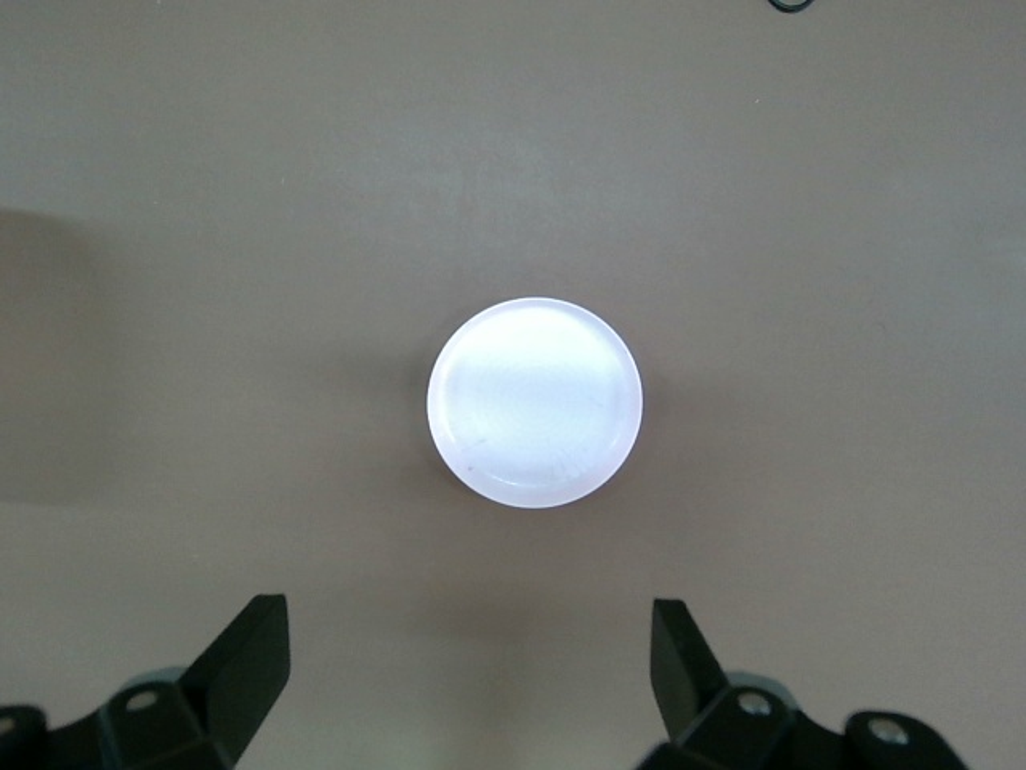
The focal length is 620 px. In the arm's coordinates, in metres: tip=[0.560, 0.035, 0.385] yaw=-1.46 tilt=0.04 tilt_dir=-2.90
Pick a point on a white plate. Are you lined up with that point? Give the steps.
White plate: pixel (536, 384)
Spot straight below the gripper: (497, 386)
Error right in the image ≈ 0.033 m
Error up in the image ≈ 0.001 m
Image right, in the arm's axes = (cos(yaw), sin(yaw)) = (cos(-1.46), sin(-1.46)) = (0.111, -0.994)
Image up, in the arm's axes = (-sin(yaw), cos(yaw)) = (0.994, 0.111)
Move = error right × image right + error up × image up = 0.033 × (0.111, -0.994) + 0.001 × (0.994, 0.111) = (0.005, -0.033) m
Goal = tip + move = (0.560, 0.035) + (0.005, -0.033) = (0.565, 0.002) m
Distance to move = √(0.005² + (-0.033)²) = 0.033 m
Lined up (within 0.02 m)? 0.033 ≥ 0.02, so no
